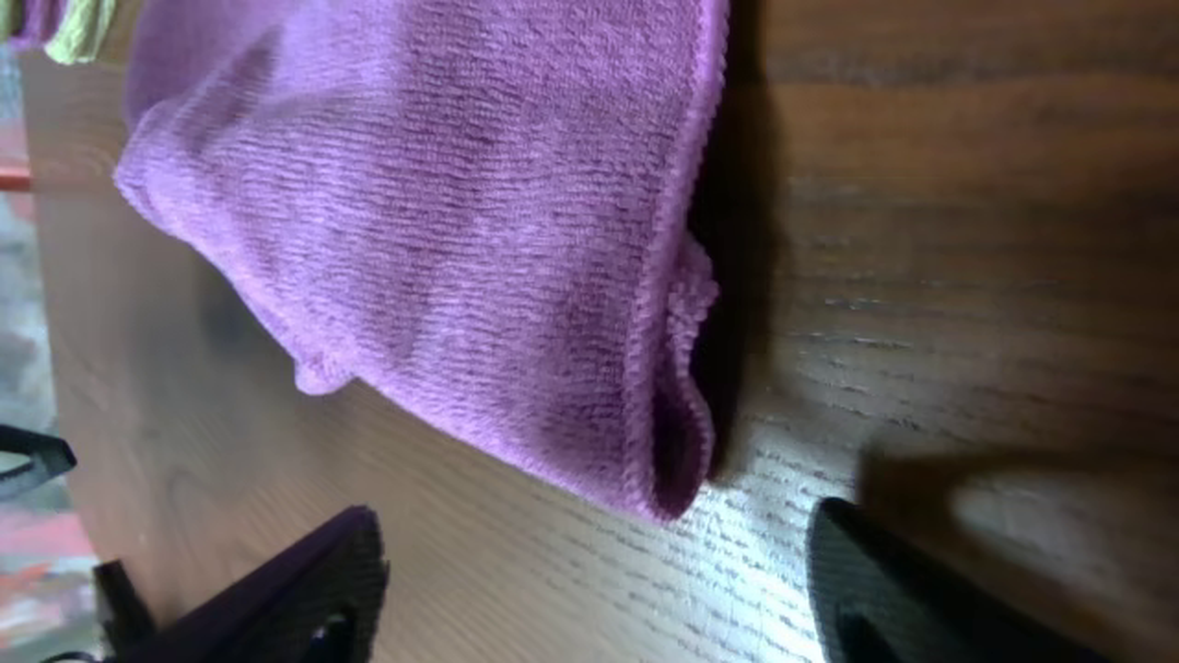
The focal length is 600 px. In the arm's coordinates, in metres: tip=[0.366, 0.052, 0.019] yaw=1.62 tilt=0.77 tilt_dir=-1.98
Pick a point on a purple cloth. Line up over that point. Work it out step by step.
Purple cloth: at (415, 157)
Spot straight below the gripper: (635, 520)
Error right in the image ≈ -0.047 m
Error up in the image ≈ 0.065 m
Image right, in the arm's axes = (cos(yaw), sin(yaw)) = (cos(1.62), sin(1.62)) = (-0.049, 0.999)
Image up, in the arm's axes = (-sin(yaw), cos(yaw)) = (-0.999, -0.049)
Move = error right * image right + error up * image up = -0.047 * (-0.049, 0.999) + 0.065 * (-0.999, -0.049) = (-0.063, -0.050) m
Target = tip + move = (0.366, 0.052) + (-0.063, -0.050) = (0.303, 0.002) m
Length of the move = sqrt((-0.063)^2 + (-0.050)^2) = 0.080 m
Already lined up (within 0.02 m)? 0.080 >= 0.02, so no
